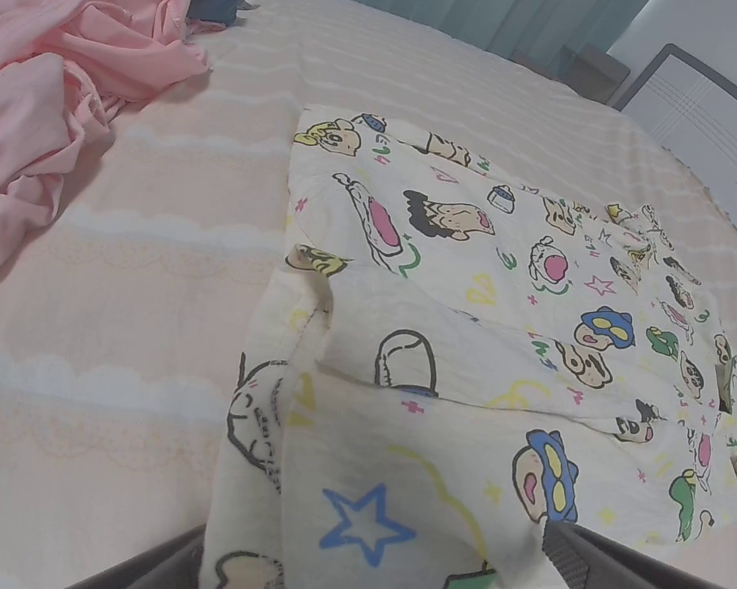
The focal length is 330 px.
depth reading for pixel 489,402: 10.9 centimeters.
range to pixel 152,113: 19.8 centimeters.
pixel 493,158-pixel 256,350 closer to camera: Pixel 256,350.
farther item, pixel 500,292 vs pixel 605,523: Pixel 500,292.
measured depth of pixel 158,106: 20.5 centimeters.
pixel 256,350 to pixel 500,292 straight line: 13.6 centimeters.
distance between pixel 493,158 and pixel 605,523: 32.2 centimeters.
